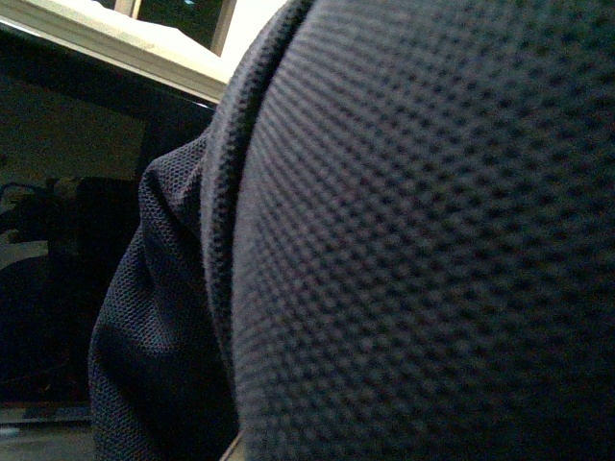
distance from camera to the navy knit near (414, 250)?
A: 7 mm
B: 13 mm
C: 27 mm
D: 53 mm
D
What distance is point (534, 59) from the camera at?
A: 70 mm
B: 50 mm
B
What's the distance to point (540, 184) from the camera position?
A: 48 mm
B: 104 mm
A
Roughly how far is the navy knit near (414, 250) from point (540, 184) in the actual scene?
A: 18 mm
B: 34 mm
A
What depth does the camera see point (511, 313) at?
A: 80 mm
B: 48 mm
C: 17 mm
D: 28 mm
B
